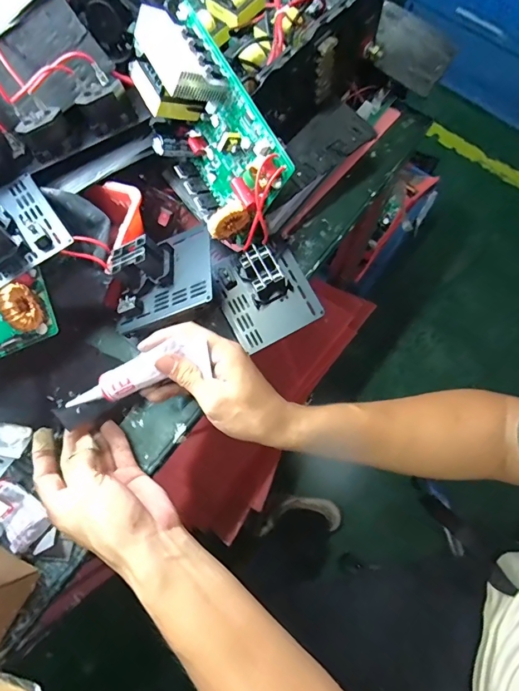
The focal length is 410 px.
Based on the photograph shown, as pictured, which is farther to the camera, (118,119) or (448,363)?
(448,363)

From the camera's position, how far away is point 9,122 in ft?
1.192

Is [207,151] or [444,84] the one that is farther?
[444,84]

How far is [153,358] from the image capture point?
0.338 metres

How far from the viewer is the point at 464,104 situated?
148.7 centimetres

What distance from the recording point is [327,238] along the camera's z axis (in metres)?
0.440

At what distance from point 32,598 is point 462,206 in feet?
4.942

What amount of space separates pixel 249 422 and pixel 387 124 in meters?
0.382

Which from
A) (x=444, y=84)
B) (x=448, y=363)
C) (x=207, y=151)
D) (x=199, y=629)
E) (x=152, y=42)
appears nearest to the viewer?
(x=199, y=629)

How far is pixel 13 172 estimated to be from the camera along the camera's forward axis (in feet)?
1.196

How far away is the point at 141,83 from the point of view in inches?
13.81

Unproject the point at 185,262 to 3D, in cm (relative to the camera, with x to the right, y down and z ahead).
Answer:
(-6.5, -7.2, 36.1)

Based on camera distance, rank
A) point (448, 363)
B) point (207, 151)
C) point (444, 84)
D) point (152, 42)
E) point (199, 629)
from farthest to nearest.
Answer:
point (444, 84) > point (448, 363) > point (207, 151) > point (152, 42) > point (199, 629)

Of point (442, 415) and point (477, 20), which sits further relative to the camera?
point (477, 20)

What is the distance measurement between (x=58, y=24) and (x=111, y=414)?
32.6 centimetres

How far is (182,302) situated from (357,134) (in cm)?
24.7

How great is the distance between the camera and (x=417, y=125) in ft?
1.546

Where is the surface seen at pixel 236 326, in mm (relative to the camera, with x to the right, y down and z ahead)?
(-23, -19, 403)

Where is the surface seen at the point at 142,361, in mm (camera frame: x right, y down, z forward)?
(-97, 13, 342)

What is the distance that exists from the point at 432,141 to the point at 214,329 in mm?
1321

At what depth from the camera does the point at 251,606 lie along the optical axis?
30.4 centimetres

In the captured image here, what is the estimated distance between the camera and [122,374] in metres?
0.342

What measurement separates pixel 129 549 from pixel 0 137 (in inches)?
14.16
